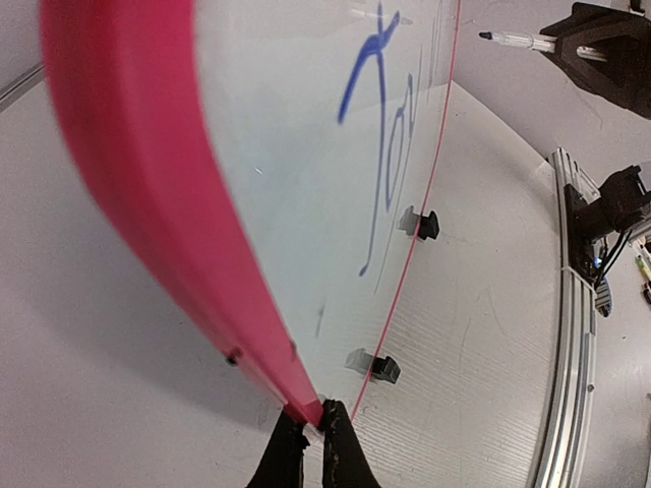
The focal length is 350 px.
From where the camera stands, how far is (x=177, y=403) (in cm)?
21.0

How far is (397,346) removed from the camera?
28.9cm

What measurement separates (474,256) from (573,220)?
28.5 cm

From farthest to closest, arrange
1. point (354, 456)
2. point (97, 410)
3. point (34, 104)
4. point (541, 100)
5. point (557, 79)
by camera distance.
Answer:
point (541, 100) → point (557, 79) → point (34, 104) → point (97, 410) → point (354, 456)

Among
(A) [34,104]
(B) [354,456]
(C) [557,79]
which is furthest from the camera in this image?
(C) [557,79]

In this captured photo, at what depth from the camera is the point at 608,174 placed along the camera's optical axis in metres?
0.57

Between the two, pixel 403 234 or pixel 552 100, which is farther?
pixel 552 100

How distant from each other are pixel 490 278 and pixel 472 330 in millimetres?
77

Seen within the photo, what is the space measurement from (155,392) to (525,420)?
1.212ft

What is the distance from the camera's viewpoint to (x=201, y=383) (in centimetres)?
22.2

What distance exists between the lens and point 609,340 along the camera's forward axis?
1.334ft

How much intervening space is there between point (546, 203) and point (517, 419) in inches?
14.54

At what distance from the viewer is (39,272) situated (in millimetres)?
207

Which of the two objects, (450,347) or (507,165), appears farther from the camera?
(507,165)

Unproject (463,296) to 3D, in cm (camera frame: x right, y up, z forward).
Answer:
(15.5, -6.2, 34.0)

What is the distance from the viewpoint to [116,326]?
0.22m

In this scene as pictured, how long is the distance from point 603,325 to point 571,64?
476 mm

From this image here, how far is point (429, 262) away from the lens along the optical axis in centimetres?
34.3

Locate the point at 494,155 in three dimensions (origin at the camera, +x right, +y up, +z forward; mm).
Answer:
(285, 132, 495)

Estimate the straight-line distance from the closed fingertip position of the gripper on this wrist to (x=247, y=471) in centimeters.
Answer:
16.7

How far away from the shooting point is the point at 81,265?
0.733 feet

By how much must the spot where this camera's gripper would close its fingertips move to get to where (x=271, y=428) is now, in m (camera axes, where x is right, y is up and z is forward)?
(-0.033, -0.087, 0.131)

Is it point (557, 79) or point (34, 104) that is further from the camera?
point (557, 79)

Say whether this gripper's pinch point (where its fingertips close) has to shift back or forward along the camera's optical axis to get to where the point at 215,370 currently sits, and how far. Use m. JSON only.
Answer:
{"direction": "forward", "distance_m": 0.136}

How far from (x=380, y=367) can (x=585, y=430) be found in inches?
13.61

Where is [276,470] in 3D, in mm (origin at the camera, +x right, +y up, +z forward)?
(-8, -48, 60)

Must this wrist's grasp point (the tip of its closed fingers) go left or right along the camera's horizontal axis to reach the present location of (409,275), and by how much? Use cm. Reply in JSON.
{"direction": "right", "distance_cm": 8.9}
